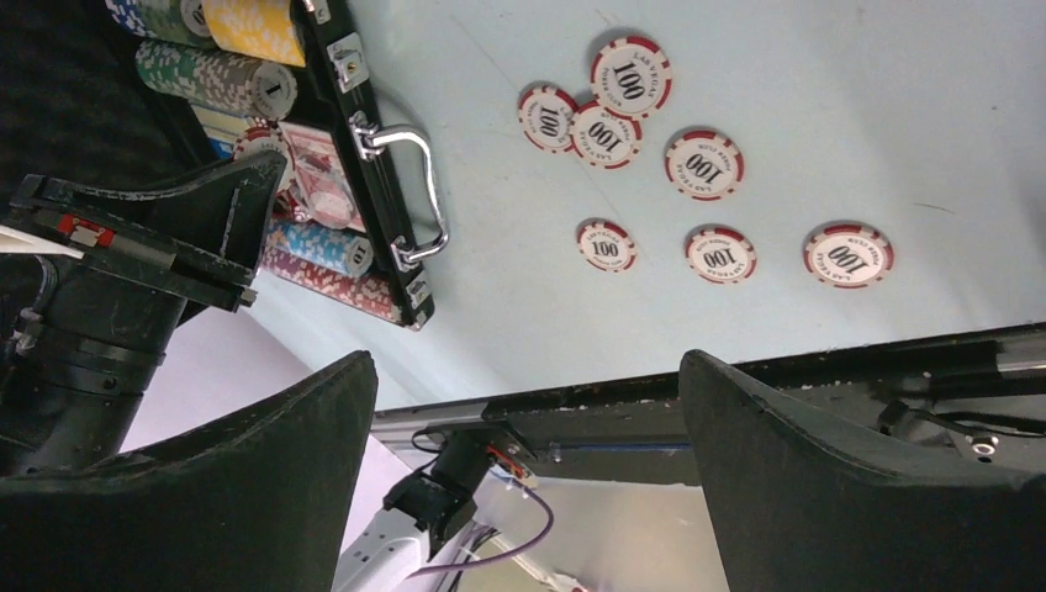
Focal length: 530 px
- From the camera, how far is the red-and-white chip located at (629, 79)?
- 26.0 cm.
- What's the actual width across the red-and-white chip located at (629, 79)?
- 4.0 cm.
